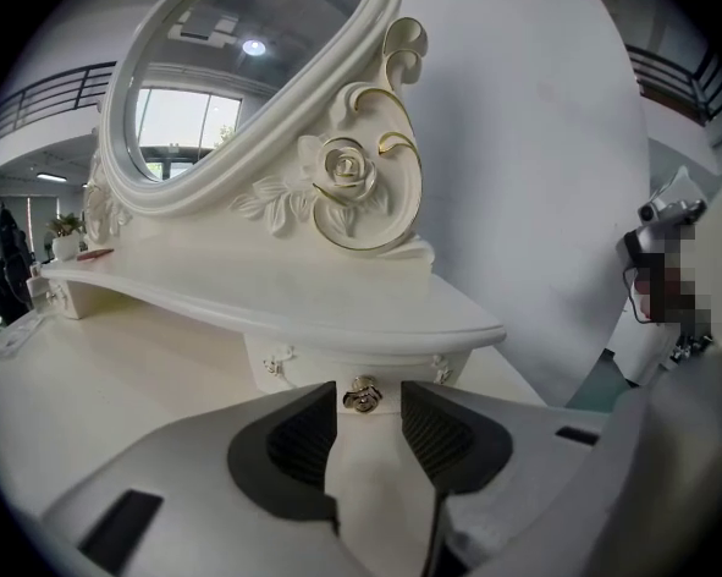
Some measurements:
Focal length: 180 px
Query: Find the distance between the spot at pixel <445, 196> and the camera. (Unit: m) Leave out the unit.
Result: 0.407
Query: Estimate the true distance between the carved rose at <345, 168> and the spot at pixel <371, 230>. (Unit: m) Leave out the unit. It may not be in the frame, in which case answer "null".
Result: 0.071
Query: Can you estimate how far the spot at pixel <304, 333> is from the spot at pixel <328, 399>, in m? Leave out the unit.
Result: 0.033
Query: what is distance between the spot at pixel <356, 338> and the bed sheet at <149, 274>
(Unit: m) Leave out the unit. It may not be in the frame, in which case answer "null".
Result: null
